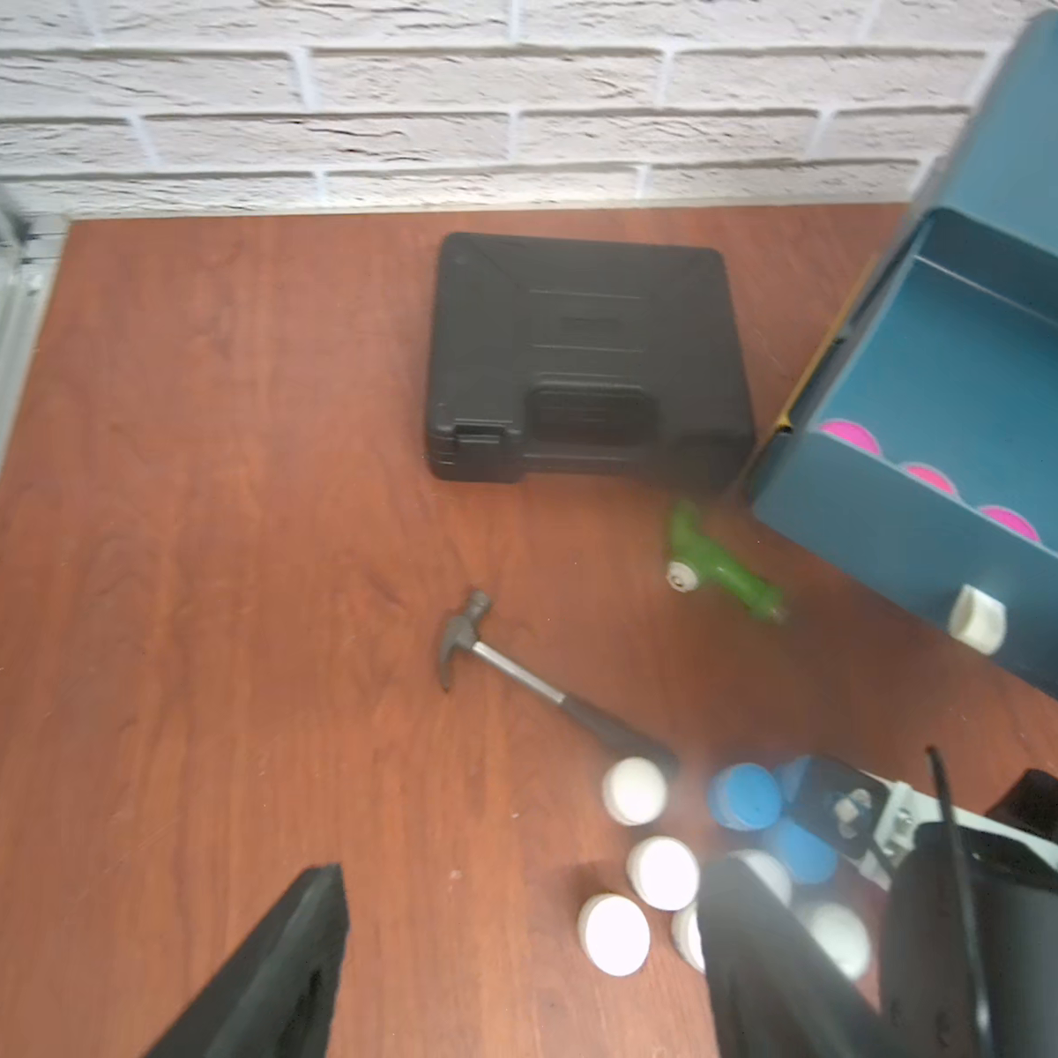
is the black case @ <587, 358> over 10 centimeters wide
yes

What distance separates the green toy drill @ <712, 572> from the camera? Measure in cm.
41.5 centimeters

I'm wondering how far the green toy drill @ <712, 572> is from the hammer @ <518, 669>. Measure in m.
0.150 meters

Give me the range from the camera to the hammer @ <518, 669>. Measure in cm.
38.8 centimeters

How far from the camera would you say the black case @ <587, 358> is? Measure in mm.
423 millimeters

